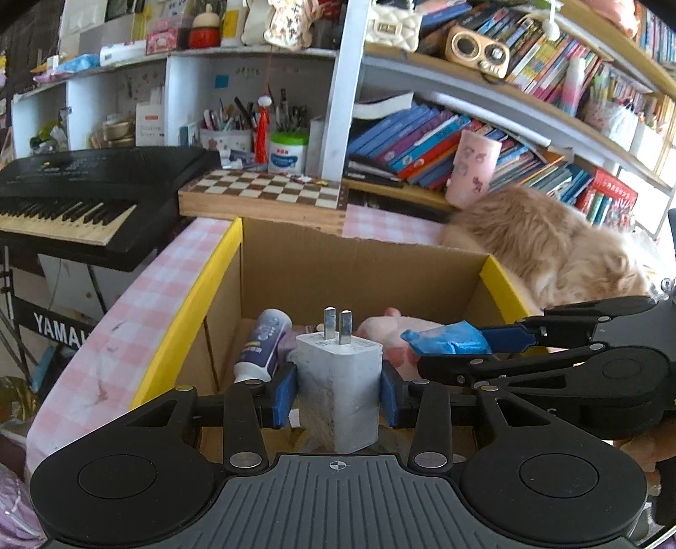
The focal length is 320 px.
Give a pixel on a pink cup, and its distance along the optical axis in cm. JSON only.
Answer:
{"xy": [470, 169], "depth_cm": 55.6}

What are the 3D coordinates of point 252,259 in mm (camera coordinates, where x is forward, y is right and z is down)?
(275, -78, -29)

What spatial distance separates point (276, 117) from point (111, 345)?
65.5 cm

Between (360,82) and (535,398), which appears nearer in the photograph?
(535,398)

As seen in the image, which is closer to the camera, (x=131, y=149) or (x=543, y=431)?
(x=543, y=431)

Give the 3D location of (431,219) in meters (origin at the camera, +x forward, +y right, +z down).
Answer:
(0.648, 0.197, -0.154)

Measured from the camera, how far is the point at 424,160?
2.053ft

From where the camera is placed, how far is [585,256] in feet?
1.271

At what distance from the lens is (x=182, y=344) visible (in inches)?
6.04

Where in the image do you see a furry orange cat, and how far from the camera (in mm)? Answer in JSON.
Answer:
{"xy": [550, 249], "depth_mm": 425}

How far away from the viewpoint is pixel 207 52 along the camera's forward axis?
49.6cm

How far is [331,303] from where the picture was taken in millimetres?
303

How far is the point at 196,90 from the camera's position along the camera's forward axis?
0.644 meters

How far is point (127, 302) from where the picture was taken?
0.305m

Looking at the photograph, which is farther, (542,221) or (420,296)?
(542,221)

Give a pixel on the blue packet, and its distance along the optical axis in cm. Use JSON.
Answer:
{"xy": [442, 340], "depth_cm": 18.1}

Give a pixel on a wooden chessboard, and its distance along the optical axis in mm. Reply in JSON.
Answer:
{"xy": [262, 193], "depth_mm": 480}

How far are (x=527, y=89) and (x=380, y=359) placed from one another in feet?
2.345

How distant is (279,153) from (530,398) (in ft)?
2.190

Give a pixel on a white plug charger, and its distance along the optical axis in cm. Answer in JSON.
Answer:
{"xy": [338, 368], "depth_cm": 11.5}

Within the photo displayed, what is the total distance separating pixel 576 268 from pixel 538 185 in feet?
1.062

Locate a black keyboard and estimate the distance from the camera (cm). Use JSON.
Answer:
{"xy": [84, 186], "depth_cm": 47.0}

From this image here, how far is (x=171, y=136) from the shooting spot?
62.2 centimetres
